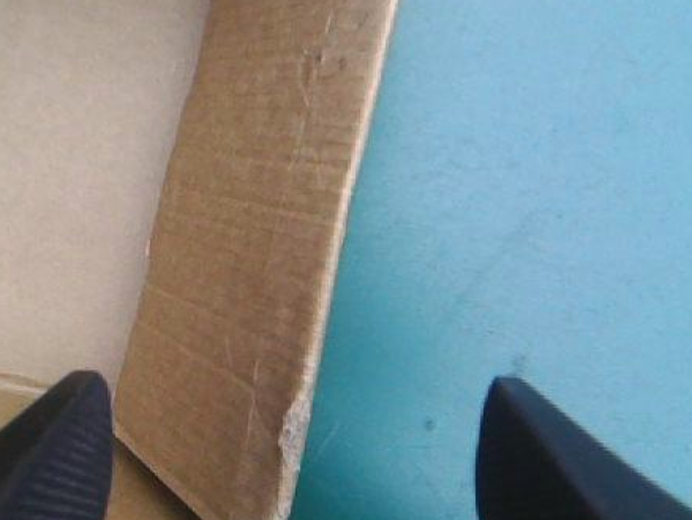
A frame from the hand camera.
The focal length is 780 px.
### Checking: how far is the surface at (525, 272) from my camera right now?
302 mm

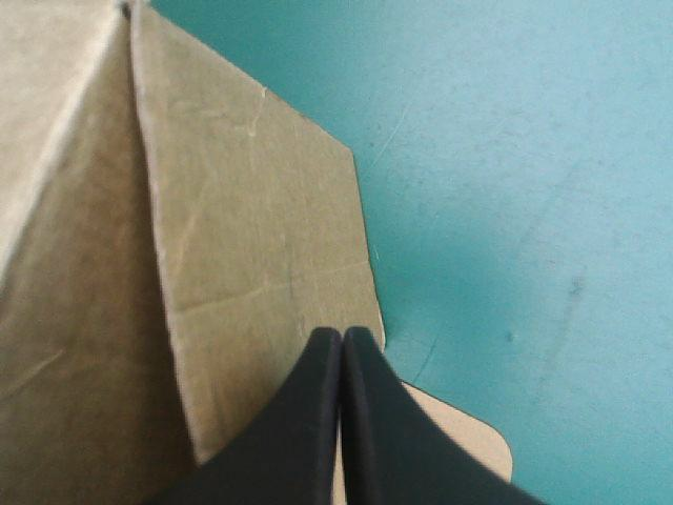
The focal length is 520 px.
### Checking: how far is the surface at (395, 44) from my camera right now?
264 mm

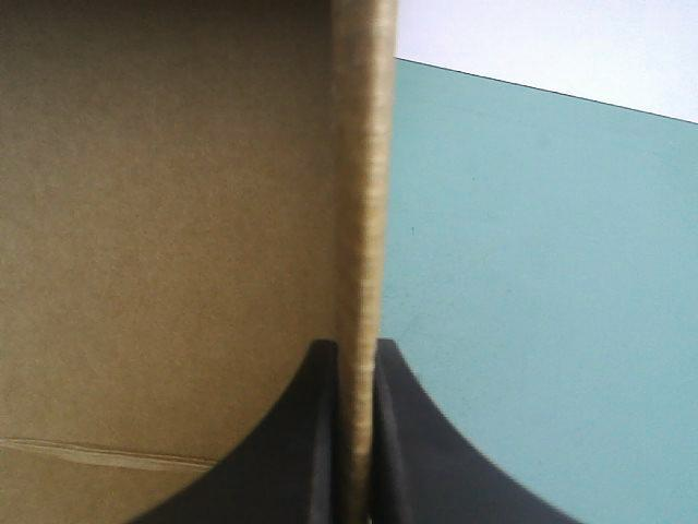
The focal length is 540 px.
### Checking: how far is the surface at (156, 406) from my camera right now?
199 mm

